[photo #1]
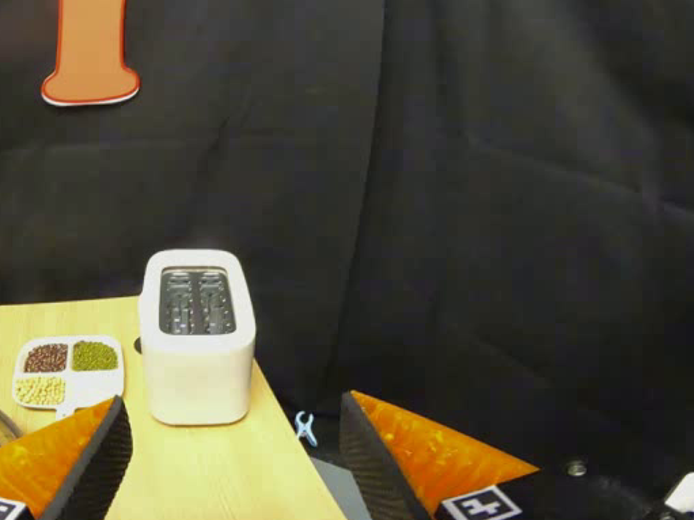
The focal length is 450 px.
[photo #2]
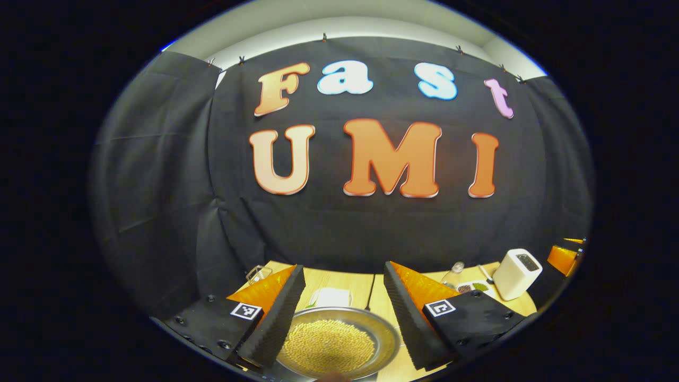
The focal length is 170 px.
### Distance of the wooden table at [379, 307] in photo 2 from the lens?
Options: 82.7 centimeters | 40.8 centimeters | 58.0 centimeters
40.8 centimeters

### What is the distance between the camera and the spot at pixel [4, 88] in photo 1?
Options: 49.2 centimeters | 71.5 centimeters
49.2 centimeters

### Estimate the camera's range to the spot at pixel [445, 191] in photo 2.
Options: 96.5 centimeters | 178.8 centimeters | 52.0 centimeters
52.0 centimeters

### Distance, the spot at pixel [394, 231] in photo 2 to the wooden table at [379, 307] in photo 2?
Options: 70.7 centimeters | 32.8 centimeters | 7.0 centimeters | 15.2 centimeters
32.8 centimeters

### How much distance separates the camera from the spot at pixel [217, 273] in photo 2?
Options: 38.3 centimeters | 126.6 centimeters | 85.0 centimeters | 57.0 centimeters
57.0 centimeters

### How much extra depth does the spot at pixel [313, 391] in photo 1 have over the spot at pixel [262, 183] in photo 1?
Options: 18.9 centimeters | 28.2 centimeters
28.2 centimeters

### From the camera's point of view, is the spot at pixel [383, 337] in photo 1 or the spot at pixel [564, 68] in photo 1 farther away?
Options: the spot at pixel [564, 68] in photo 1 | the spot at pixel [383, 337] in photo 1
the spot at pixel [383, 337] in photo 1

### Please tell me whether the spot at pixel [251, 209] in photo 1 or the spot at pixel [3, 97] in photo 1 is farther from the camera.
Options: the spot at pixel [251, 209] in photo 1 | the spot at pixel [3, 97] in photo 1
the spot at pixel [251, 209] in photo 1

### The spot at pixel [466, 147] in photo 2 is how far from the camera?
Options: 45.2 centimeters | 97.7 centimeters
45.2 centimeters

